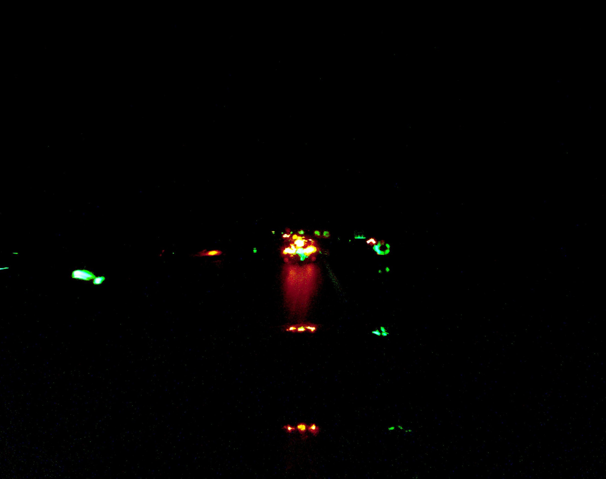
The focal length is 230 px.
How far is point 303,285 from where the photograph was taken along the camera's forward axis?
7515 mm

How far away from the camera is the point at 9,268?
10.5ft

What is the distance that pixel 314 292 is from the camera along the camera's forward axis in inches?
269

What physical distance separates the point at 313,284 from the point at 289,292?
117 cm

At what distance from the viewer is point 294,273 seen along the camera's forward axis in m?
10.4

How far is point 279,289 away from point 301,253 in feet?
24.6

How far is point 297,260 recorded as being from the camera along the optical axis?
47.3ft

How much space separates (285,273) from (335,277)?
9.31ft

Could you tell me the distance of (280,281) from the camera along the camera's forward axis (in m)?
8.39

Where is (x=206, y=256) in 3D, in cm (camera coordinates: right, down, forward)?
(-411, 75, 923)

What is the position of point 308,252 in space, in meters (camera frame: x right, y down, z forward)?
(0.05, 0.93, 14.47)

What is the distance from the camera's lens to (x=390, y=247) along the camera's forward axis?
717 inches

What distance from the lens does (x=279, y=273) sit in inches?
410

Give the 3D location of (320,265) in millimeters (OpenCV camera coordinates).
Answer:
(775, 1580, 13103)

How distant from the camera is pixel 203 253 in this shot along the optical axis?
8874 mm
